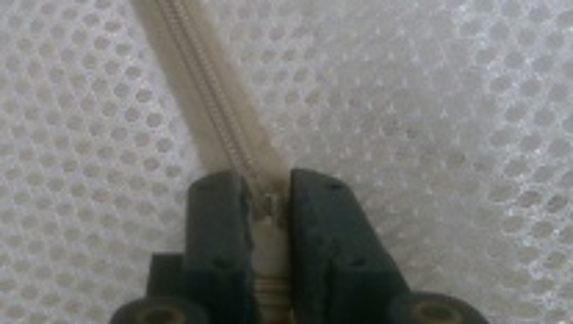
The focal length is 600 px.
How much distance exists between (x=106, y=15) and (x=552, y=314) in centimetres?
9.3

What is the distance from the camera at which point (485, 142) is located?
0.100m

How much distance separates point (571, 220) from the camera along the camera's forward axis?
0.330 feet

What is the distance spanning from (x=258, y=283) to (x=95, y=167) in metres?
0.036

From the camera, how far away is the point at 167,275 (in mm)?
76

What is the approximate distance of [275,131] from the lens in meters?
0.108

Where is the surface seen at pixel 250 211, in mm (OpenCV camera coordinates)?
(-6, 8, 95)

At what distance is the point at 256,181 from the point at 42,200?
38 millimetres

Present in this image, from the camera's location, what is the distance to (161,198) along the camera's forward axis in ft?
0.331

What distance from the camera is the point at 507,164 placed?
9.9 cm

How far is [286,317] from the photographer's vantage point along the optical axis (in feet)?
0.308

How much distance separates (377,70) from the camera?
0.104 m

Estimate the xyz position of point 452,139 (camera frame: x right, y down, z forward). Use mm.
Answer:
(26, -3, 101)

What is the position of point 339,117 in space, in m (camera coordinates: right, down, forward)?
(0.009, -0.008, 0.108)

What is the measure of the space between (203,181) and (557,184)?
56 mm

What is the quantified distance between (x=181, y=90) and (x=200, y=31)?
0.53 inches

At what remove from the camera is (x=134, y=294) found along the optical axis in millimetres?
99
